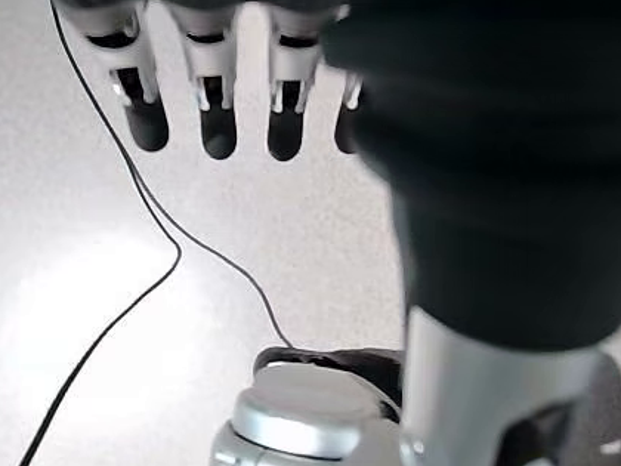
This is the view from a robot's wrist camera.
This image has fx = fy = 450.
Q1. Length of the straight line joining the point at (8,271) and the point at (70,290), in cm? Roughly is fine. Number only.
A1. 10

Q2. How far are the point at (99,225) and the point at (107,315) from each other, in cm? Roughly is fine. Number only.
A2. 14

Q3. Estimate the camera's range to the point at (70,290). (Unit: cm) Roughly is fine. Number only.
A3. 63

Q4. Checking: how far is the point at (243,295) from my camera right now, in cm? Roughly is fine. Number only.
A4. 62

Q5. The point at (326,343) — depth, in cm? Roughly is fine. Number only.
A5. 60

